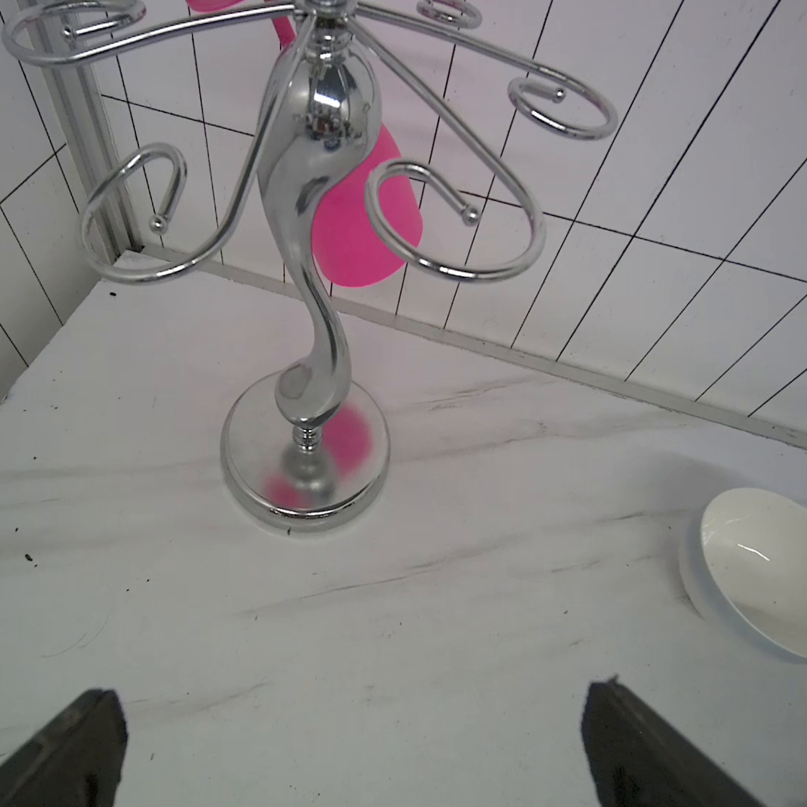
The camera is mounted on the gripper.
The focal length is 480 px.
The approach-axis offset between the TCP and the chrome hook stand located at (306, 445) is 11 inches.
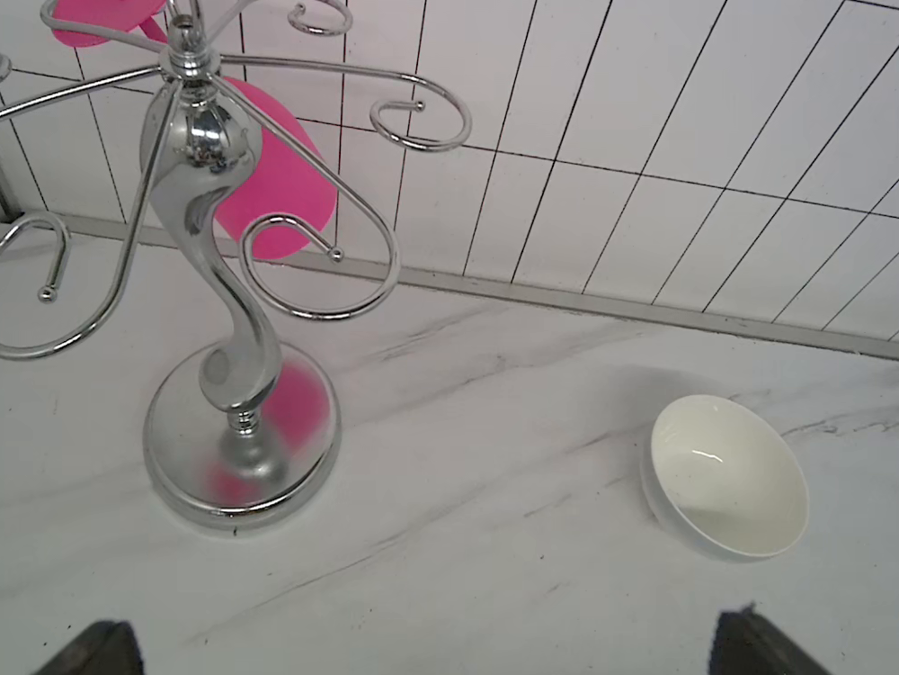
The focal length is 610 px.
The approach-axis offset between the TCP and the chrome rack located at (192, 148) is 8 inches.
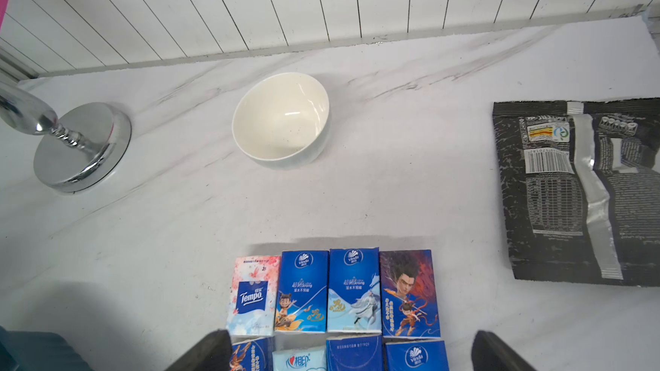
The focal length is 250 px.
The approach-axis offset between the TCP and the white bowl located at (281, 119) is 12 inches.
